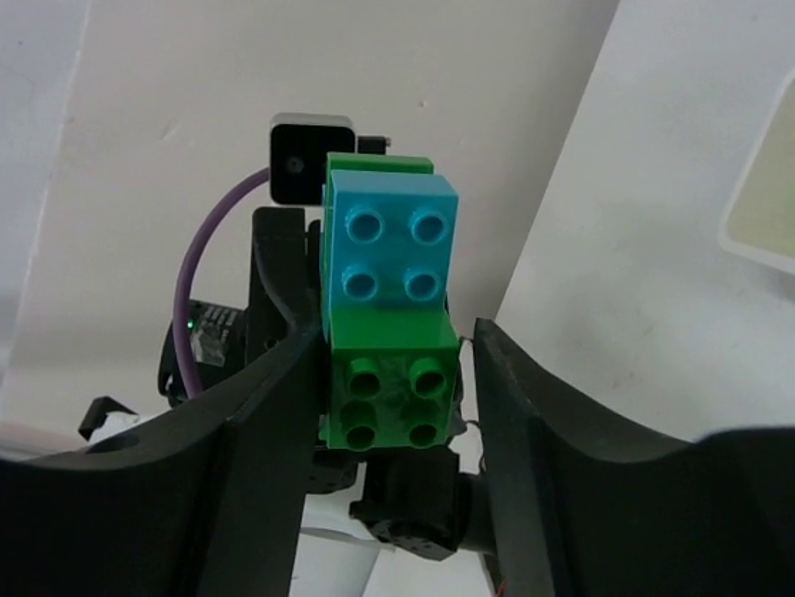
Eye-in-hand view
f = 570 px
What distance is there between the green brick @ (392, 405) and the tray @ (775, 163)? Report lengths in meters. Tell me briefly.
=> The tray @ (775, 163) lies at a distance from the green brick @ (392, 405) of about 0.246 m.
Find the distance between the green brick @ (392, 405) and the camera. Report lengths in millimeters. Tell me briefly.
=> Measured from the camera, the green brick @ (392, 405) is 136 mm away.
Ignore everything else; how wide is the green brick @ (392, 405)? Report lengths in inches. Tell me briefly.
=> The green brick @ (392, 405) has a width of 1.2 in.
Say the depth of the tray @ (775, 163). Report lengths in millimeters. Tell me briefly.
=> The distance from the camera to the tray @ (775, 163) is 277 mm.
